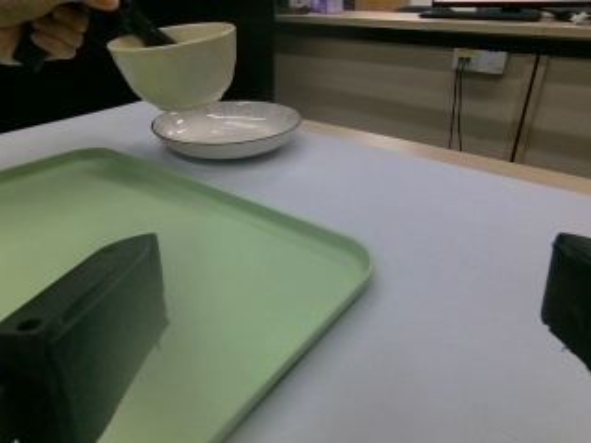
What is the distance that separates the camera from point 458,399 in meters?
0.184

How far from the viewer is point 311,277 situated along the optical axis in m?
0.262

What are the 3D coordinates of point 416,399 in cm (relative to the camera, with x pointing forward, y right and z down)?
(18.6, 5.7, 8.4)

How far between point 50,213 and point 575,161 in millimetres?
1436

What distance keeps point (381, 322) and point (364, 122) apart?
5.056 ft

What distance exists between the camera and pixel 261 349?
0.698 feet

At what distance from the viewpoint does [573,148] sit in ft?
4.048

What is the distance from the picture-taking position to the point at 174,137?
0.507m

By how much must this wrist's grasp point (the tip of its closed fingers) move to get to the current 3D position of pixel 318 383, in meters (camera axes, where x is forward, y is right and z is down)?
(0.085, -0.003, 0.073)

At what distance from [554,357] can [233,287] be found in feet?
0.609

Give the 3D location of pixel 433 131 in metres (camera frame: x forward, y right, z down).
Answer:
(1.489, 0.521, -0.339)

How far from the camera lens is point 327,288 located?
252 millimetres

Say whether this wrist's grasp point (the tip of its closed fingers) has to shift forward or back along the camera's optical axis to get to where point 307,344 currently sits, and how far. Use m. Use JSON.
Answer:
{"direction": "forward", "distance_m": 0.093}

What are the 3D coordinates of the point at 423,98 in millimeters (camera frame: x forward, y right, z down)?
(1464, 478, -456)

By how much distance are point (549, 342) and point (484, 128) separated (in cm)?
134.4

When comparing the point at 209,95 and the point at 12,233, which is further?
the point at 209,95

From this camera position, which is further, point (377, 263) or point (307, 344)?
point (377, 263)

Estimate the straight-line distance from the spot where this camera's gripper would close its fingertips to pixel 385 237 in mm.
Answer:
202

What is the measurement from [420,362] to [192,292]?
0.140 meters

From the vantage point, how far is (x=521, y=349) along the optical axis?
0.206 meters

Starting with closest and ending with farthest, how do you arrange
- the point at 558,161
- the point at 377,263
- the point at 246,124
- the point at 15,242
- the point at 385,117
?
the point at 377,263 < the point at 15,242 < the point at 246,124 < the point at 558,161 < the point at 385,117

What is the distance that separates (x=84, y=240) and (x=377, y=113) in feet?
4.814

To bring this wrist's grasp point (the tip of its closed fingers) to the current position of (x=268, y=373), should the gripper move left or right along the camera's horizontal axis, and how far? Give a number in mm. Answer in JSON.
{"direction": "left", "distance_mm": 28}

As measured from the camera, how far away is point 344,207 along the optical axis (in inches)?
13.74

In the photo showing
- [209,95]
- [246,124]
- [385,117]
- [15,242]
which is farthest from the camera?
[385,117]

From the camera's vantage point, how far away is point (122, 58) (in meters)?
0.356

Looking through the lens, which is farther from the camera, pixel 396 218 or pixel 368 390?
pixel 396 218
